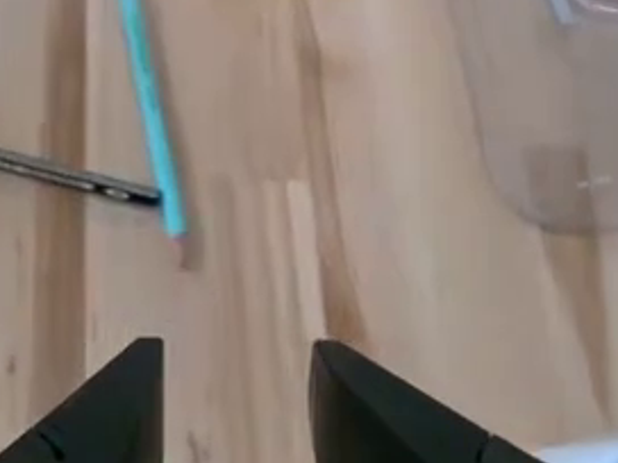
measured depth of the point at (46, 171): 26.8 cm
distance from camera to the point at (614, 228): 33.2 cm
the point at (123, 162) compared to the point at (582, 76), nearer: the point at (123, 162)
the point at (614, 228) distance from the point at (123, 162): 20.6 cm
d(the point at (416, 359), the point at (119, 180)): 13.2 cm
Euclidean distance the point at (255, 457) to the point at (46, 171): 13.1 cm
